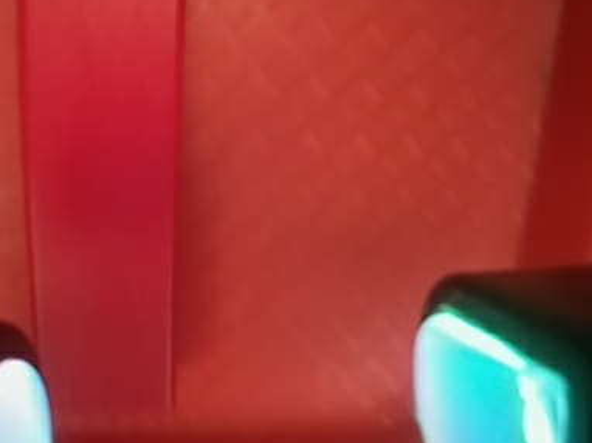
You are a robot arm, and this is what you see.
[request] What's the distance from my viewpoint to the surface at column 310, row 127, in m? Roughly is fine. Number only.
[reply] 0.11
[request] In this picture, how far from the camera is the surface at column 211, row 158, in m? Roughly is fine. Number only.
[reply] 0.11
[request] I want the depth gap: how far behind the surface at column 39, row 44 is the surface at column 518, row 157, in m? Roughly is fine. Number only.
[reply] 0.05
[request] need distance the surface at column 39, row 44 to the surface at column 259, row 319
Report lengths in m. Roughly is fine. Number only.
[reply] 0.08
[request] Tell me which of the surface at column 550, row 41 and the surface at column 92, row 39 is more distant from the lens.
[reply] surface at column 550, row 41
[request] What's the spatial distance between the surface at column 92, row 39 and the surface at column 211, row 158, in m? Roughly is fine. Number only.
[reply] 0.04
